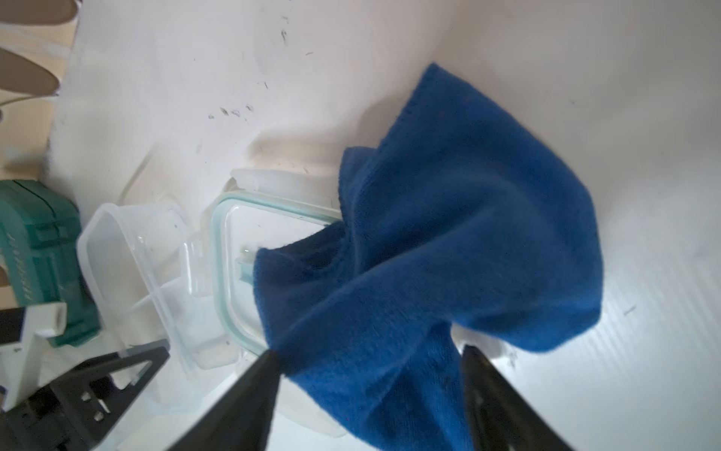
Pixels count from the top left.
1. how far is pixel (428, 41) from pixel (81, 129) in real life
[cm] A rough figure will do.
44 centimeters
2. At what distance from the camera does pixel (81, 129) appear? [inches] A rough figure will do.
13 inches
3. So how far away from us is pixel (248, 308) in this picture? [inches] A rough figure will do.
10 inches
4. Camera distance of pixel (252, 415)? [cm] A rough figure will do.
8 centimeters
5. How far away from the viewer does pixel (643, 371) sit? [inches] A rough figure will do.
5 inches
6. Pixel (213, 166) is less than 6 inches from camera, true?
no
